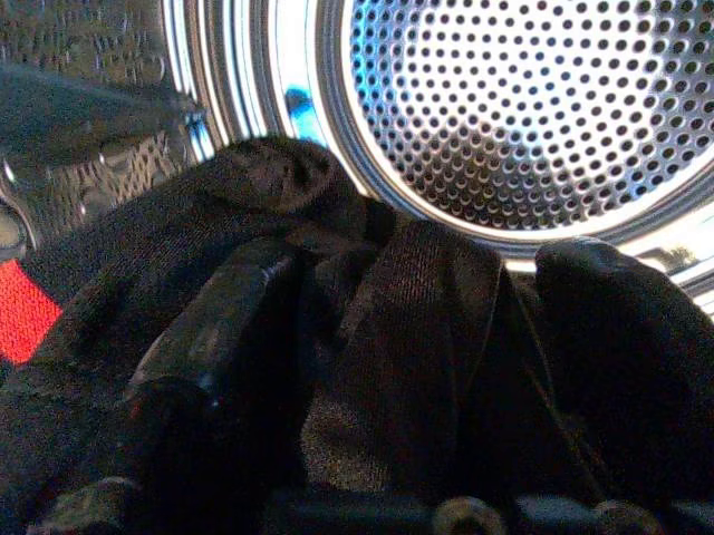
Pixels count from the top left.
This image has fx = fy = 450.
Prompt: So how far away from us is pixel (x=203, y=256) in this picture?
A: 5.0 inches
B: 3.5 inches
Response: B

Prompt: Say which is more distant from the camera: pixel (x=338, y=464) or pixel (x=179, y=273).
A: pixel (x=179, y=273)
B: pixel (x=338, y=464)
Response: A

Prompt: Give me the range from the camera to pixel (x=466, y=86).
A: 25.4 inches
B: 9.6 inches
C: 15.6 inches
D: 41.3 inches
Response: C

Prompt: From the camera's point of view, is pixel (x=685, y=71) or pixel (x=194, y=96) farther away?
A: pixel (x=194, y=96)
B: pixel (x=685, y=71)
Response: A

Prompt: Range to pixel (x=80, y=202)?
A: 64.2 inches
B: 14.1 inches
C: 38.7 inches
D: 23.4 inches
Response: B

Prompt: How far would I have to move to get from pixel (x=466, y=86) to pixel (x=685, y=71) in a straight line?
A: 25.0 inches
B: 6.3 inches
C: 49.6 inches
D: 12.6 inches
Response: B

